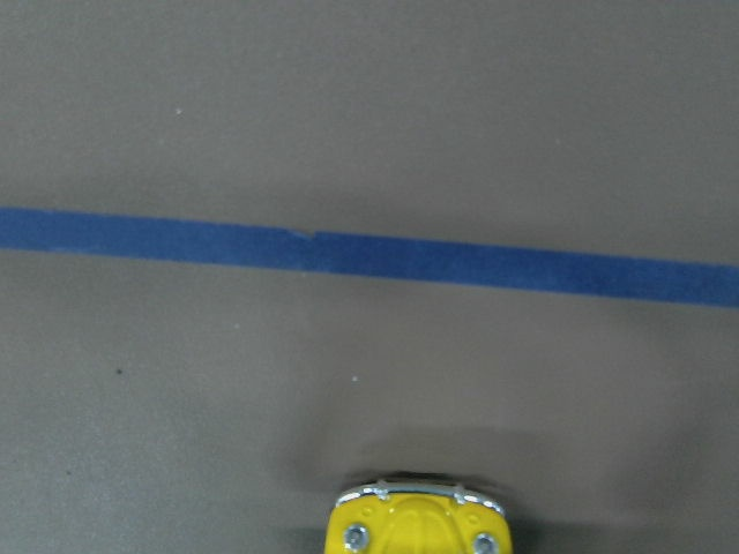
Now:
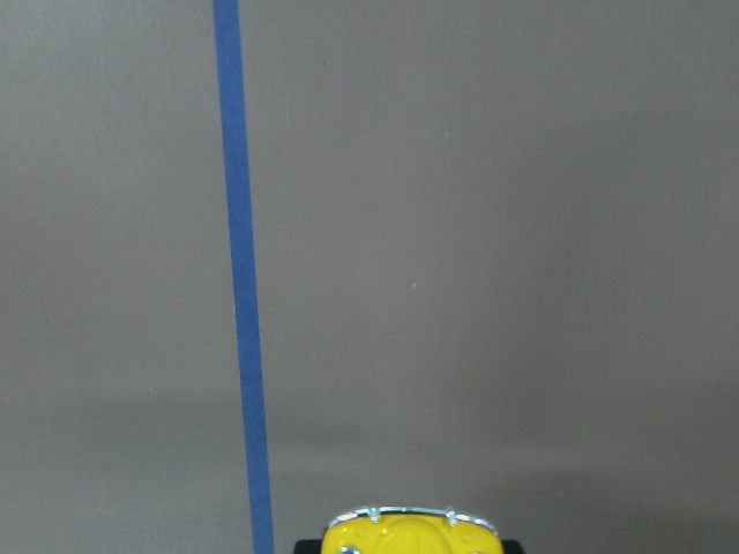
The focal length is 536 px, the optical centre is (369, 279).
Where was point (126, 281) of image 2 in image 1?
out of view
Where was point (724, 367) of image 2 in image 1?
out of view
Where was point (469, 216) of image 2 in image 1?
out of view
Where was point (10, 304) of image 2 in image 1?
out of view
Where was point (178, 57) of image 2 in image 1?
out of view
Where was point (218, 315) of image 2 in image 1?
out of view
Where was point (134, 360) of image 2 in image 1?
out of view
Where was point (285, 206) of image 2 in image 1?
out of view
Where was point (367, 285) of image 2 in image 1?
out of view
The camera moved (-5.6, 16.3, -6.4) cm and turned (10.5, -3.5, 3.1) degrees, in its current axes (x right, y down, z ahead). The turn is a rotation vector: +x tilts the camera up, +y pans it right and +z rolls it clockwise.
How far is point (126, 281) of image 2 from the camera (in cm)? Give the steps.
Match in image 1: out of view, so can't triangulate
Estimated depth ≈ 23.3 cm
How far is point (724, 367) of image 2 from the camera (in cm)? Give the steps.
Match in image 1: out of view, so can't triangulate
Estimated depth ≈ 22.5 cm
